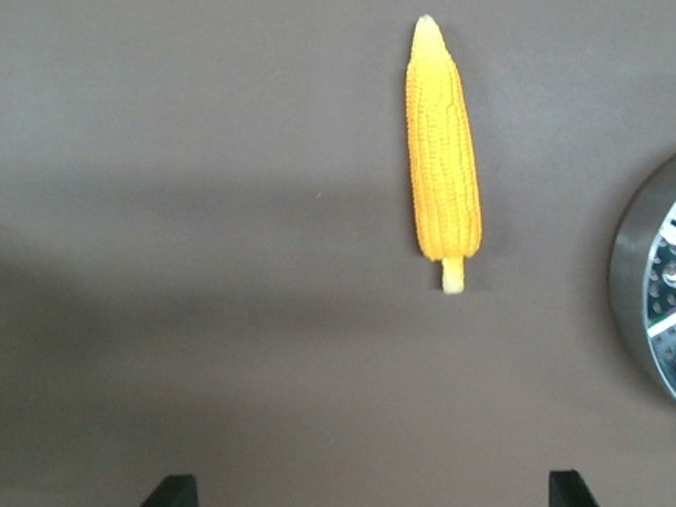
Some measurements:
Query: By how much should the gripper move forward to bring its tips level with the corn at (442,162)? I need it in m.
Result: 0.285 m
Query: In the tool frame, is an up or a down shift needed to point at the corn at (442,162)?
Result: Up
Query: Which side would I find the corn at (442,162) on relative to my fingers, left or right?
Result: Right
